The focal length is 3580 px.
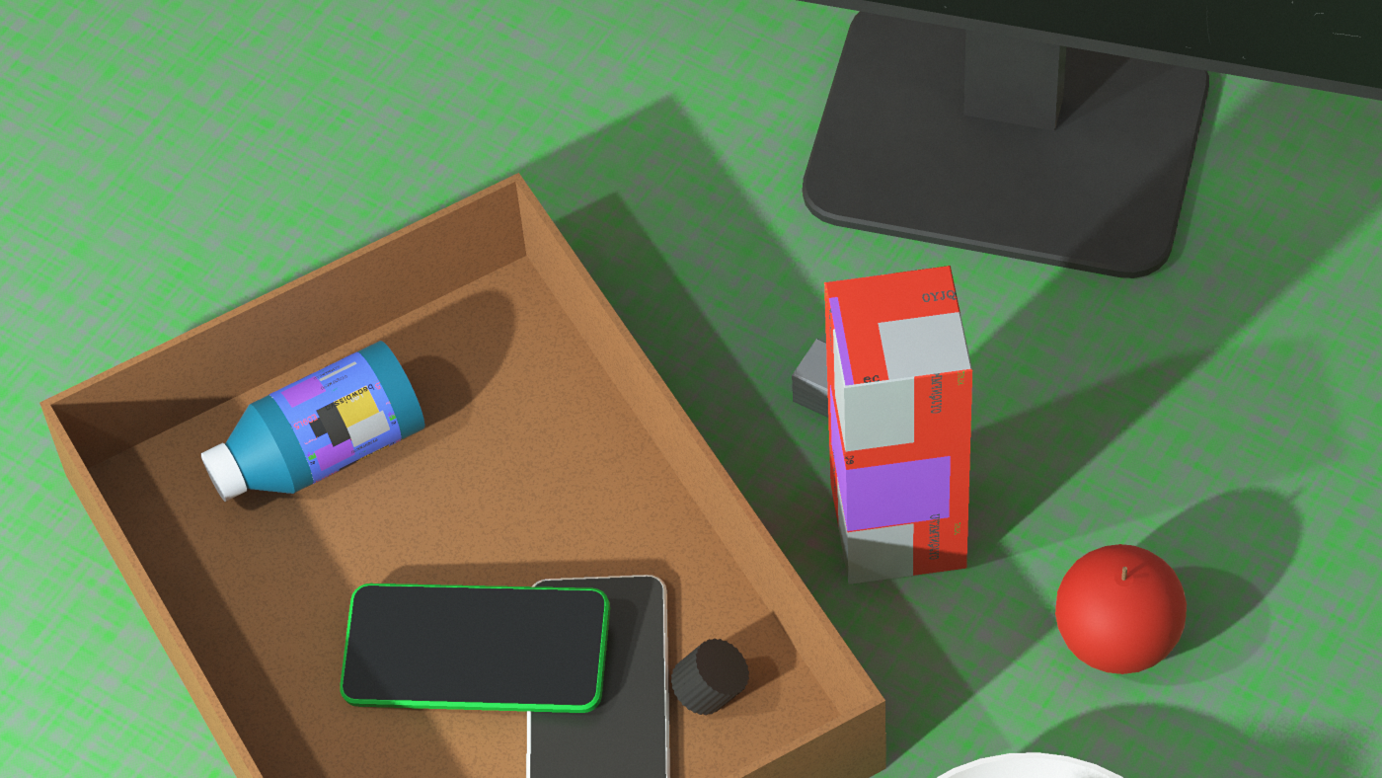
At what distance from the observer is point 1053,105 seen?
2.10 m

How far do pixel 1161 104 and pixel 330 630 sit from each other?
0.59 metres

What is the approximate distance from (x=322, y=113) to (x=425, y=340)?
0.18m

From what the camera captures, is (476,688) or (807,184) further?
(807,184)

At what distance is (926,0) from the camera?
2039mm

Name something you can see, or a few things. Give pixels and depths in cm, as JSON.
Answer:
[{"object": "phone", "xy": [476, 648], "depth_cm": 193.3}, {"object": "bottle", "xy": [318, 426], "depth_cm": 197.9}]

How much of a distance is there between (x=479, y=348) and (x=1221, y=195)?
0.44m

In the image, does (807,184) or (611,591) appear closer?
(611,591)

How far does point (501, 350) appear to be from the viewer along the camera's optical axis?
206.4 centimetres

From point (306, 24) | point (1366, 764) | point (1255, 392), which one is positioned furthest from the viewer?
point (306, 24)

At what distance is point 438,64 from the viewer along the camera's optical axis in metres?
2.19

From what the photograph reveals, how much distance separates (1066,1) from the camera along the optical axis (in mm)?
2008

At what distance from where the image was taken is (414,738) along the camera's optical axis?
1926 mm

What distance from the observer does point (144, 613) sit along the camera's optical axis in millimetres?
1977

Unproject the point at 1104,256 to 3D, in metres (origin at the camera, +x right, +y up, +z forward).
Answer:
(0.239, 0.077, 2.071)

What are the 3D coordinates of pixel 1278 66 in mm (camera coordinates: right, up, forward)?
(329, 180, 2007)

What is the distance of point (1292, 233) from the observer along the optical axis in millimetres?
2086

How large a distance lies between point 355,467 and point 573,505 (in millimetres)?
127
